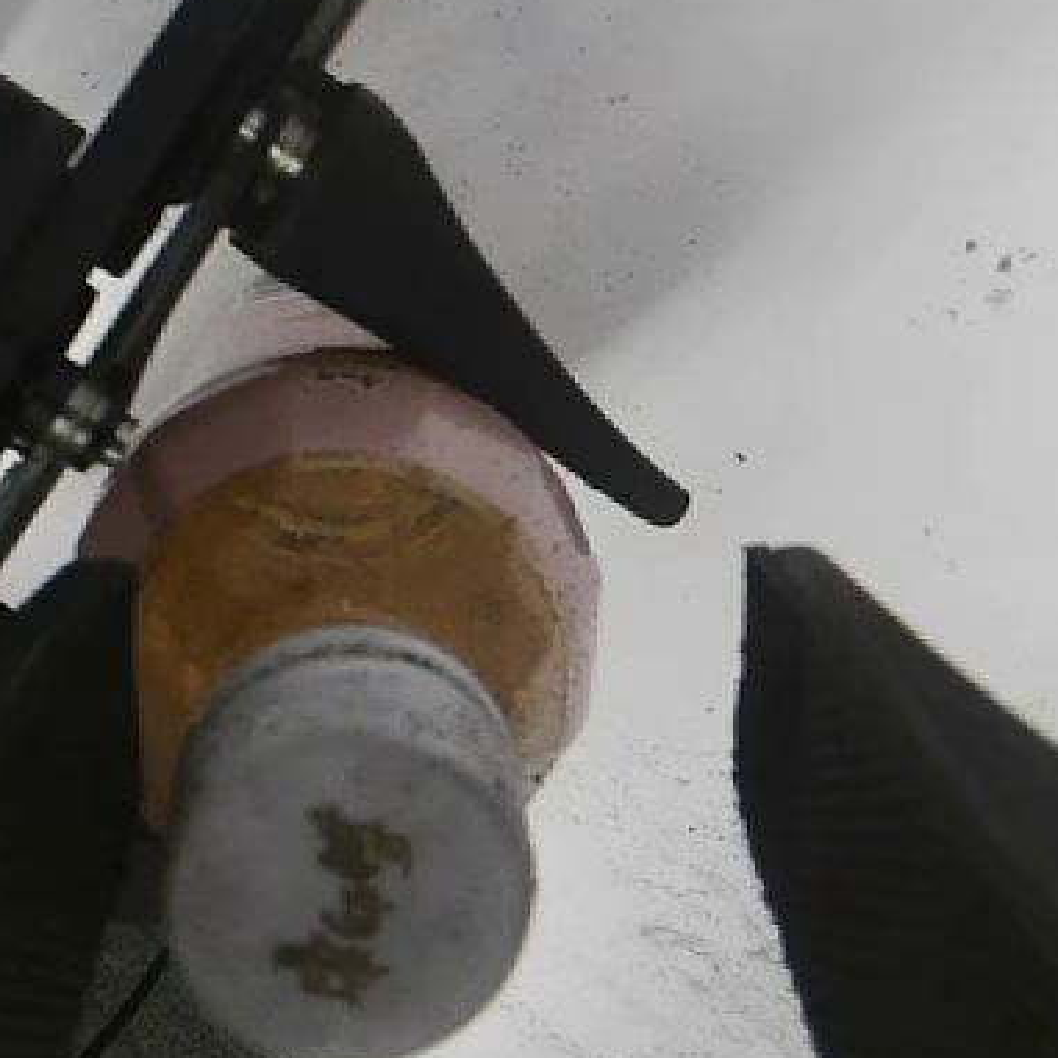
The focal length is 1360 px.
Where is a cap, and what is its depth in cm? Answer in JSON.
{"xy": [354, 870], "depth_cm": 9.7}
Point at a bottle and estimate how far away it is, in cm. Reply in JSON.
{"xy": [365, 562], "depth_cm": 13.1}
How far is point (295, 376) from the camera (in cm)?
15.0
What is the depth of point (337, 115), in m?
0.147
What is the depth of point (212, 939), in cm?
9.7
